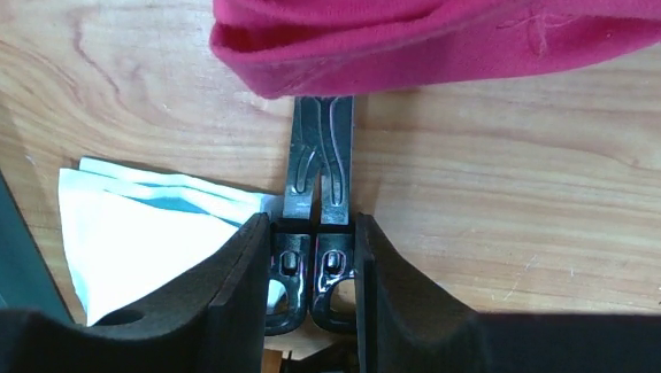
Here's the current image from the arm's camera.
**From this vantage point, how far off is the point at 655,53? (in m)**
0.112

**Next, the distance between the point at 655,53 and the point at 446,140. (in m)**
0.052

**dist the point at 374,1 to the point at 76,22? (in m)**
0.086

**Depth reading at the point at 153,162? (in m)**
0.146

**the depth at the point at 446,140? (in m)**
0.132

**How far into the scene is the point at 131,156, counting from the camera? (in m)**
0.145

